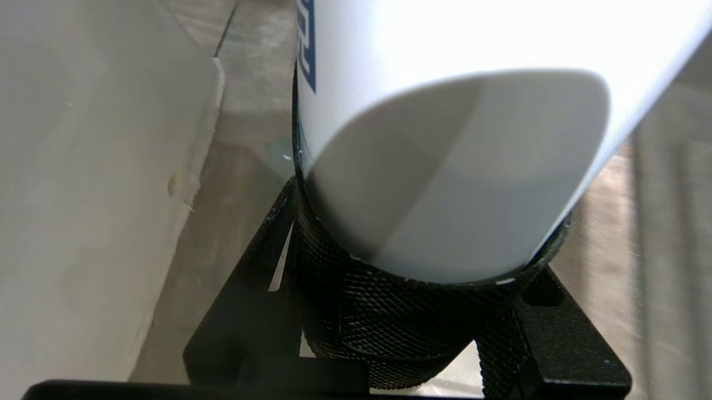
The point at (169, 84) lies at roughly 25.9 centimetres from the camera.
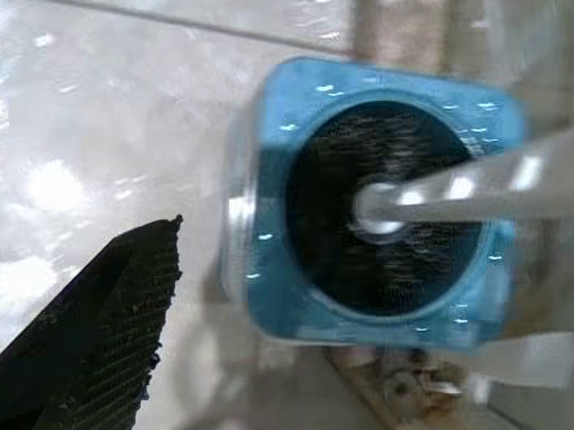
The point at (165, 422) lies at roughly 43.1 centimetres from the camera.
